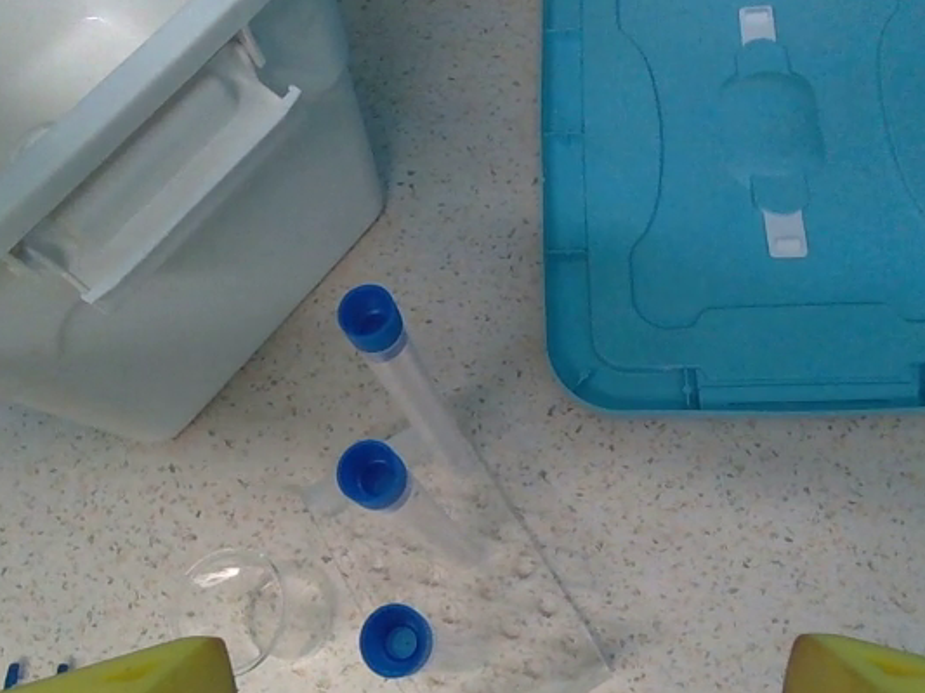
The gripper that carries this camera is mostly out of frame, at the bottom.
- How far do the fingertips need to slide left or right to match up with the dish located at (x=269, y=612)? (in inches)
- 4.3 in to the left
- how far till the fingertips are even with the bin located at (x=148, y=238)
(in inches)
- 6.2 in
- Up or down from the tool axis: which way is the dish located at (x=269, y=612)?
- Down
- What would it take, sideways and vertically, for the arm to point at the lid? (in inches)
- 5.8 in to the right / 0.7 in up
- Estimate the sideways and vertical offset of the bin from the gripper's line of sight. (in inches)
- 4.6 in to the left / 1.1 in up
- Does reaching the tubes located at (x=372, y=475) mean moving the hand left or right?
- Left
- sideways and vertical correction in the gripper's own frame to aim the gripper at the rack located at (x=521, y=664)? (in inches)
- 0.3 in to the right / 6.1 in down
